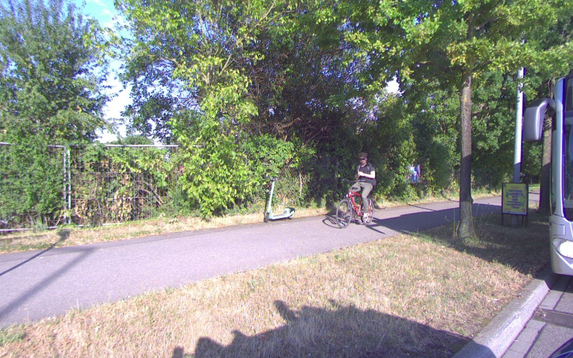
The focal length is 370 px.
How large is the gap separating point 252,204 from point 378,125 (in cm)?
694

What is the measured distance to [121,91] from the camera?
10.5 meters

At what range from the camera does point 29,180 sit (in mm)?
7573

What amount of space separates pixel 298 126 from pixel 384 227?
4.96m

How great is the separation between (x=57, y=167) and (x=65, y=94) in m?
1.62

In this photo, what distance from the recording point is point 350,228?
9257mm

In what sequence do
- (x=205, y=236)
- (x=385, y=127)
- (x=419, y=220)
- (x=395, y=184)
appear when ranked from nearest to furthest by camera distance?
(x=205, y=236), (x=419, y=220), (x=385, y=127), (x=395, y=184)

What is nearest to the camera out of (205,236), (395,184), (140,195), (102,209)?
(205,236)

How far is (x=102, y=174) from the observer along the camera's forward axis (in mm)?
9278

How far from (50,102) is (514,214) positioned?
12.5 metres

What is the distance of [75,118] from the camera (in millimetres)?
7488

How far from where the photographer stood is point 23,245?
575 cm

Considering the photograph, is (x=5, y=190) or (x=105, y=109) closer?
(x=5, y=190)

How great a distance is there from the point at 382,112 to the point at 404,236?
22.1 ft

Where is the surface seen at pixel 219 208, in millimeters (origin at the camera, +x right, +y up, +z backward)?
(-1705, -714, -9275)

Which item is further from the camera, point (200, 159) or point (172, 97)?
point (172, 97)

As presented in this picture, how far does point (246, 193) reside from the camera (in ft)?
32.9

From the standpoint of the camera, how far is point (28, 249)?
564cm

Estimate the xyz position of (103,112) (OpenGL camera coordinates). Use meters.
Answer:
(-4.42, 1.56, -8.66)

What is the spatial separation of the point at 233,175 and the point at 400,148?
9895 mm

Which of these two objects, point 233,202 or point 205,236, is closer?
point 205,236

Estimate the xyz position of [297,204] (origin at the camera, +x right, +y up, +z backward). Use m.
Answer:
(0.32, -0.77, -11.75)

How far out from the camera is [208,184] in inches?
318
